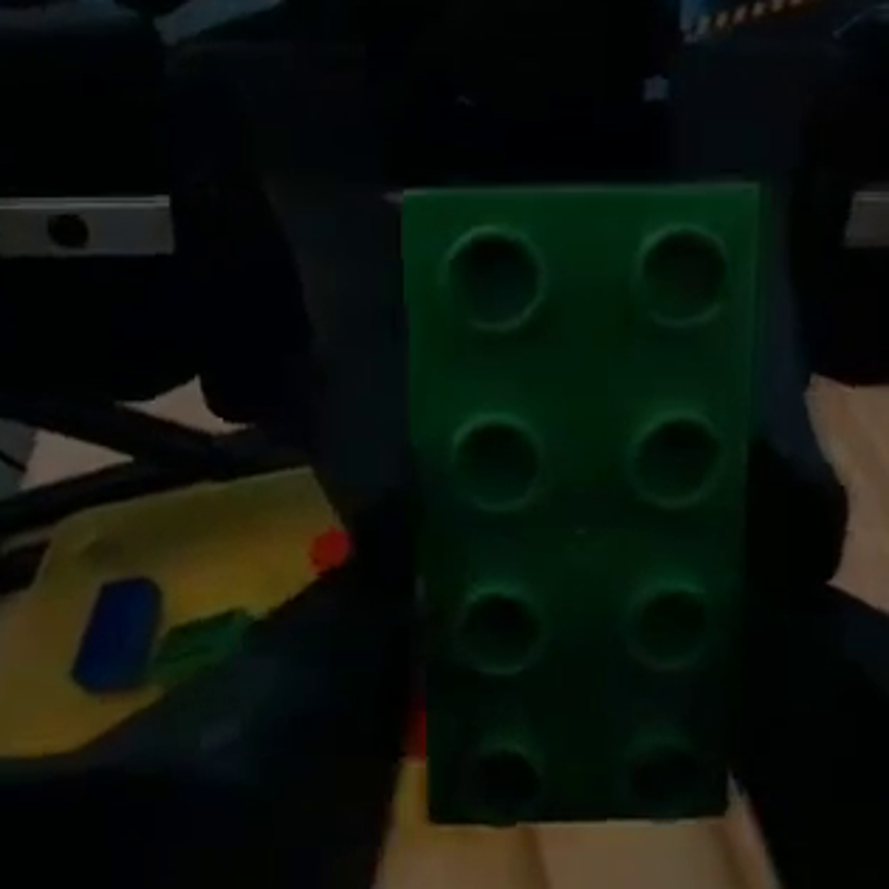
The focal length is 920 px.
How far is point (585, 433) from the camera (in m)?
0.087
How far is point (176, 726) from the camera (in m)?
0.062
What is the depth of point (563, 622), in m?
0.091
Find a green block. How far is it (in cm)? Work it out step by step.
Position in the image: (582, 495)
Opposite edges: (594, 183), (611, 815)
Apparent span = sqrt((611 - 594)^2 + (815 - 183)^2) = 632 px
Actual span: about 6.5 cm
Distance from the camera = focal length * actual span / apparent span = 920 * 6.5 / 632 = 9.5 cm
